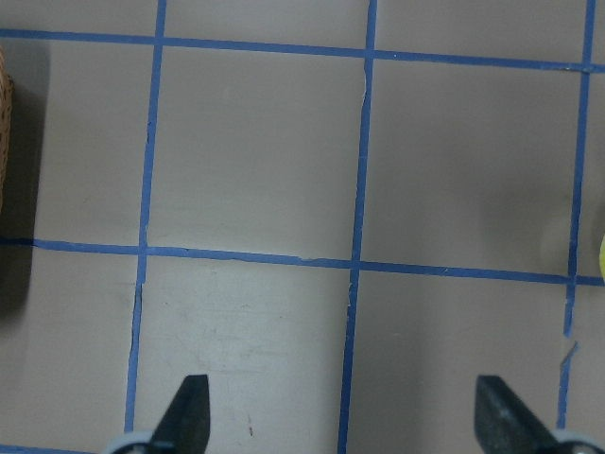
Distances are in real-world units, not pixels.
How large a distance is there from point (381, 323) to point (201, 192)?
246mm

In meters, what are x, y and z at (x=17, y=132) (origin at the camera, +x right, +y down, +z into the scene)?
(-0.323, -0.104, 0.487)

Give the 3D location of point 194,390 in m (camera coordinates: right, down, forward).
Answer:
(-0.034, 0.050, 0.134)

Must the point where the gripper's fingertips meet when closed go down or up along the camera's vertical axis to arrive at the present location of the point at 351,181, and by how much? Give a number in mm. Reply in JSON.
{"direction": "up", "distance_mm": 108}

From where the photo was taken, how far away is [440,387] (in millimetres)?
481

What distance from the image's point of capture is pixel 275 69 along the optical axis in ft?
1.593

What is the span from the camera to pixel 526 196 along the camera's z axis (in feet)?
1.584

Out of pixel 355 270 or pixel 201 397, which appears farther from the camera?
pixel 355 270

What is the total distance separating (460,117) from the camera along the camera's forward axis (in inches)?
19.02

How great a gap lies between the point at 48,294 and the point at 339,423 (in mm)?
352

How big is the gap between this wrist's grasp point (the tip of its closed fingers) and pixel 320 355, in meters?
0.332

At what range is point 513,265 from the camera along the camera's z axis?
1.582 feet

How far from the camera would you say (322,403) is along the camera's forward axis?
1.579ft

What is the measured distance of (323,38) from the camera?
48.5cm

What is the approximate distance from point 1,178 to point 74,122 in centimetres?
9.5

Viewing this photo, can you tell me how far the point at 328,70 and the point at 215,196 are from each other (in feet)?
0.616

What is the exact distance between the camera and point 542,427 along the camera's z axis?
112mm

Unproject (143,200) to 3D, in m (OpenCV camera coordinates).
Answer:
(-0.182, -0.028, 0.486)

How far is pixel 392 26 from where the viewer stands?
1.589 ft

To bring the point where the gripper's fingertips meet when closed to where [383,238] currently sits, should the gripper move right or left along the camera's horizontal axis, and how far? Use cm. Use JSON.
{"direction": "right", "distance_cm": 7.3}

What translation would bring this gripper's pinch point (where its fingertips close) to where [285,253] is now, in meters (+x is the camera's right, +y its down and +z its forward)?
(-0.035, -0.029, 0.323)

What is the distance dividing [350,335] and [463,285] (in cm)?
13.7

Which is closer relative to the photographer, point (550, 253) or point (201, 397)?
point (201, 397)

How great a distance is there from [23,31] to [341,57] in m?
0.359

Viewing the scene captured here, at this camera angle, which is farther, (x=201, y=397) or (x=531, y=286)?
(x=531, y=286)
